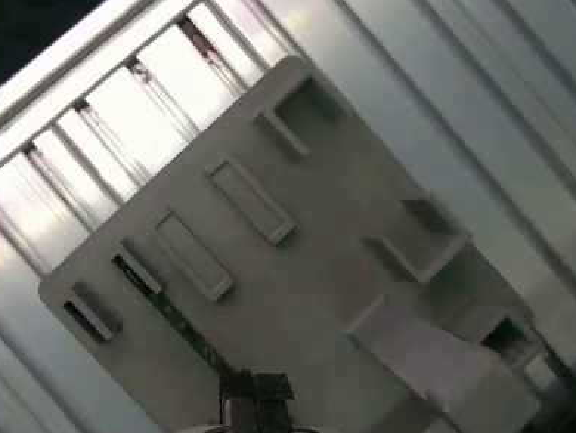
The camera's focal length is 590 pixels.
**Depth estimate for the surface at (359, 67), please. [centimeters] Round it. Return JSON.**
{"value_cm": 36}

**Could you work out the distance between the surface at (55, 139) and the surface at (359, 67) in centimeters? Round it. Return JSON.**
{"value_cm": 19}

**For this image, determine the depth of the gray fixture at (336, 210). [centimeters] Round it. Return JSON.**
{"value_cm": 35}

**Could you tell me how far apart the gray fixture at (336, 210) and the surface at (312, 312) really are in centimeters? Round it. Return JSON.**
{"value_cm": 6}

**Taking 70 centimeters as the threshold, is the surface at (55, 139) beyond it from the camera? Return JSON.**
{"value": false}

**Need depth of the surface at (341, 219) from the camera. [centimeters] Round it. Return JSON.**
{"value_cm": 35}

